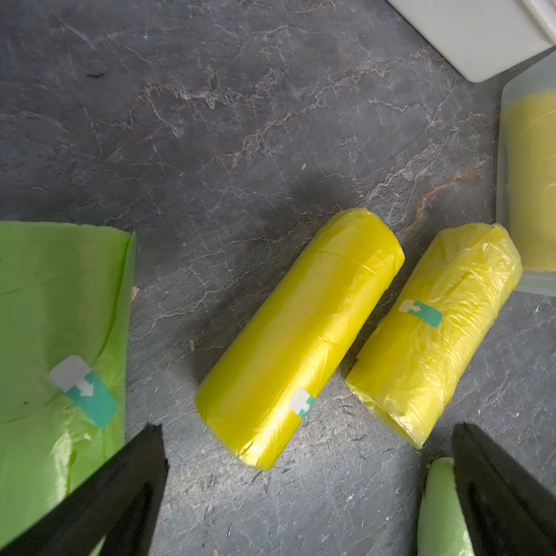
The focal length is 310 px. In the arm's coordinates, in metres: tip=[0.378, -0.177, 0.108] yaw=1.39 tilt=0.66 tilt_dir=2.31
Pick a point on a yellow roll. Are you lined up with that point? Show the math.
Yellow roll: at (299, 337)
Spot straight below the gripper: (258, 394)
Error right in the picture ≈ 0.020 m
Error up in the picture ≈ 0.022 m
Picture right, in the arm's axes = (cos(yaw), sin(yaw)) = (cos(1.39), sin(1.39)) = (0.180, 0.984)
Picture up, in the arm's axes = (-sin(yaw), cos(yaw)) = (-0.984, 0.180)
Move = error right × picture right + error up × picture up = 0.020 × (0.180, 0.984) + 0.022 × (-0.984, 0.180) = (-0.018, 0.024) m
New position = tip + move = (0.378, -0.177) + (-0.018, 0.024) = (0.360, -0.153) m
Length of the move = √((-0.018)² + 0.024²) = 0.030 m
Lined up (within 0.02 m)? 0.030 ≥ 0.02, so no
